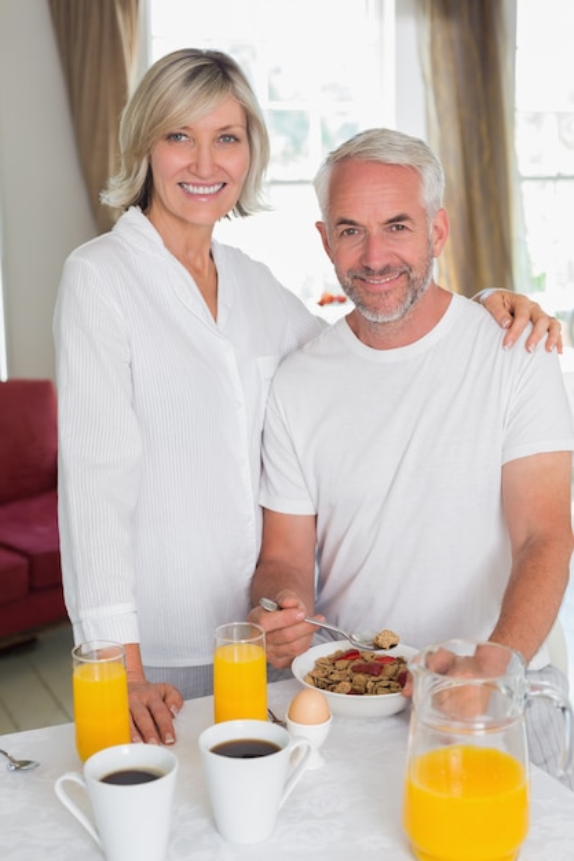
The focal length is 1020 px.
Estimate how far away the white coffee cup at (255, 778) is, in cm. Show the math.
Edges: (252, 720), (252, 844)
Actual span ≈ 13.2 cm
Apparent span = 844 - 720 = 124 px
Depth = focal length * actual span / apparent span = 1020 * 13.2 / 124 = 108.6 cm
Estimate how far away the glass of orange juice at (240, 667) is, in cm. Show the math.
Edges: (238, 622), (240, 720)
Actual span ≈ 12.8 cm
Apparent span = sqrt((240 - 238)^2 + (720 - 622)^2) = 98 px
Depth = focal length * actual span / apparent span = 1020 * 12.8 / 98 = 133.2 cm
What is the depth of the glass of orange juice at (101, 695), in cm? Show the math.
Edges: (97, 642), (103, 749)
Actual span ≈ 13.3 cm
Apparent span = sqrt((103 - 97)^2 + (749 - 642)^2) = 107 px
Depth = focal length * actual span / apparent span = 1020 * 13.3 / 107 = 126.8 cm
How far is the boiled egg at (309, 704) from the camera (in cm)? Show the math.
Edges: (287, 714), (331, 714)
Actual span ≈ 5.6 cm
Apparent span = 331 - 287 = 44 px
Depth = focal length * actual span / apparent span = 1020 * 5.6 / 44 = 129.8 cm
